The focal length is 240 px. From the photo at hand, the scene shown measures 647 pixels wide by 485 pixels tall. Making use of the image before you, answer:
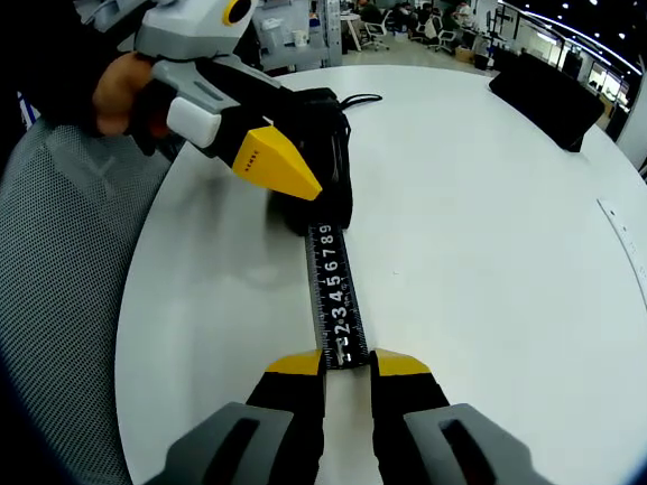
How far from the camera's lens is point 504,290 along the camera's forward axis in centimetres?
12.9

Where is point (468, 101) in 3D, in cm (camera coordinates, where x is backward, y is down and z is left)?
(-28.8, -23.4, -23.4)

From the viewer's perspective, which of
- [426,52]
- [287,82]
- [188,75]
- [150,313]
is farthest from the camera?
[426,52]

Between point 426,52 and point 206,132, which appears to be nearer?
point 206,132

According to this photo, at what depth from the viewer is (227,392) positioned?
0.118 meters

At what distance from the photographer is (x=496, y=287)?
0.131 metres

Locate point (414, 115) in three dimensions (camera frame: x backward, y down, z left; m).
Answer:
(-0.259, -0.164, -0.114)

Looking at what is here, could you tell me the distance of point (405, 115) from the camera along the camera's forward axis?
26.1cm

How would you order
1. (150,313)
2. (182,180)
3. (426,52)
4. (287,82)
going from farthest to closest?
(426,52)
(287,82)
(182,180)
(150,313)

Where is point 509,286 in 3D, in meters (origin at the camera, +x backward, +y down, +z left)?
(-0.130, 0.032, -0.132)

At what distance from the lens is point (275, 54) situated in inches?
30.42

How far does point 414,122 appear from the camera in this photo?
250 millimetres

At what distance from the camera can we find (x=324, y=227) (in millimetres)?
161

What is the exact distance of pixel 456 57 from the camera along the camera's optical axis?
8.938 feet

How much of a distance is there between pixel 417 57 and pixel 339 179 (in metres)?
4.097

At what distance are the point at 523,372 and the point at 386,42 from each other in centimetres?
532.7

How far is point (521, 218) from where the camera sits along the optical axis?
158mm

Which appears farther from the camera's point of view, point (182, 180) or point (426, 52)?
point (426, 52)

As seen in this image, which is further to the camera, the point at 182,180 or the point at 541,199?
the point at 182,180

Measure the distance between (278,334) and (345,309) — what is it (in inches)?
1.80

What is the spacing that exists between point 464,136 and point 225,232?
280mm

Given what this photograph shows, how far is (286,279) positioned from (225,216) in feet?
0.287

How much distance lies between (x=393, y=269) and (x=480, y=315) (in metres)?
0.068
